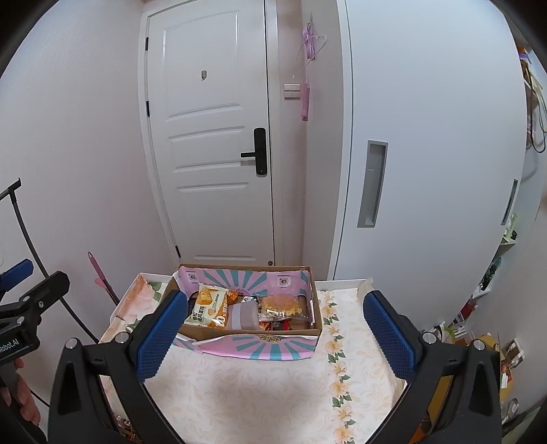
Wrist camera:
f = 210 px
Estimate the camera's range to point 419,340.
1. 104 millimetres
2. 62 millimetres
2

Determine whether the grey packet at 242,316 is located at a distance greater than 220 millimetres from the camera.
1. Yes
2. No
1

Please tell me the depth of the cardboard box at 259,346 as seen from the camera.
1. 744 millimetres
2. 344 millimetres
2

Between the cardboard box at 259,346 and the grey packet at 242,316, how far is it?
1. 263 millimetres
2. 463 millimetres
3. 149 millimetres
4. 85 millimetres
4

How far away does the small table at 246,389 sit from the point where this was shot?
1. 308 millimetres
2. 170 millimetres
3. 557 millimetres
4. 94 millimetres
1

